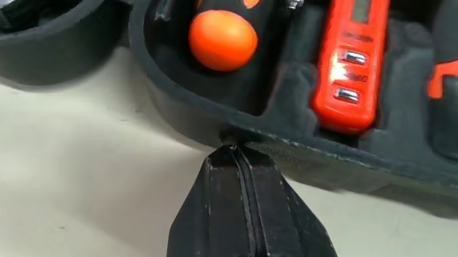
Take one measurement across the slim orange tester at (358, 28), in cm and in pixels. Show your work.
Real size ≈ 1.8 cm
Endpoints: (326, 25), (385, 32)
Apparent size = √((385 - 326)² + (32 - 25)²) = 59 px
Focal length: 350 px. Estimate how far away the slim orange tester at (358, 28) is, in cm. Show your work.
Distance from the camera = focal length × real size / apparent size = 350 × 1.8 / 59 = 10.7 cm
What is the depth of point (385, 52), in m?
0.106
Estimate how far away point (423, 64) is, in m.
0.104
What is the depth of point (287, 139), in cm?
8.5
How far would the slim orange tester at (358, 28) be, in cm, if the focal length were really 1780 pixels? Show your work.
Distance from the camera = focal length × real size / apparent size = 1780 × 1.8 / 59 = 54.3 cm
